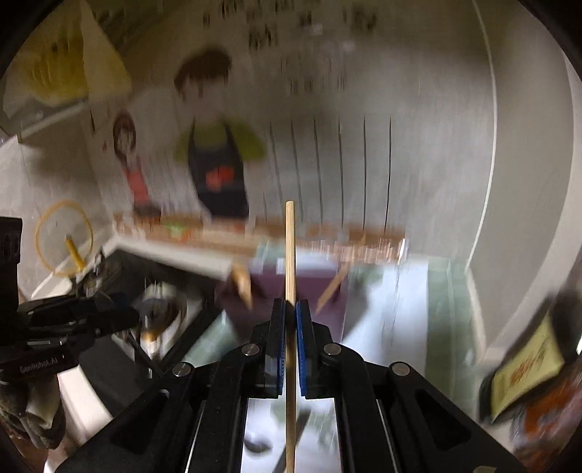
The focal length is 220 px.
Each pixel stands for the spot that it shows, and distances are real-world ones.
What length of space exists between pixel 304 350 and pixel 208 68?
48.4 centimetres

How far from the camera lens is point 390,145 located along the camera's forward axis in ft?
0.975

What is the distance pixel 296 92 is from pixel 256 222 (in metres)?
0.289

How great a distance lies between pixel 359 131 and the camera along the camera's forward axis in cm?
30.3

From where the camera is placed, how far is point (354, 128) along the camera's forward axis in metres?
0.305

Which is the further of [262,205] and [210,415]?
[262,205]

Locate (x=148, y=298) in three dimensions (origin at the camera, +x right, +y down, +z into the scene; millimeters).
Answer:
(-322, 115, 426)

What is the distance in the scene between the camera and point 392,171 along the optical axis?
1.050 ft

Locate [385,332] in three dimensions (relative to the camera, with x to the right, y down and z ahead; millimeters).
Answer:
(161, 142, 333)

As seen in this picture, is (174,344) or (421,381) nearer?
(421,381)

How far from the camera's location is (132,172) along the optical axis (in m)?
0.586

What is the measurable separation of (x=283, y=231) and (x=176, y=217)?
36.0cm

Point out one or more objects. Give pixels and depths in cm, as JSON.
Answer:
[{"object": "purple utensil holder", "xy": [268, 289], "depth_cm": 37.0}, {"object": "wooden spoon", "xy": [242, 282], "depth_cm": 34.4}, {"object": "pale counter", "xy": [382, 309], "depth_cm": 37.2}, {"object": "wooden chopstick", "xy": [290, 255], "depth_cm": 14.2}, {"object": "stick", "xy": [333, 287], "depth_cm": 32.3}]

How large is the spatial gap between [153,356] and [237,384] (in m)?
0.389

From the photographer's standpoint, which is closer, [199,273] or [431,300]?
[431,300]

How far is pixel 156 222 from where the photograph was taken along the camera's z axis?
2.227ft

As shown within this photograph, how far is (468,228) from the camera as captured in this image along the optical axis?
12.06 inches

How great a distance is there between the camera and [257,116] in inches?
13.82
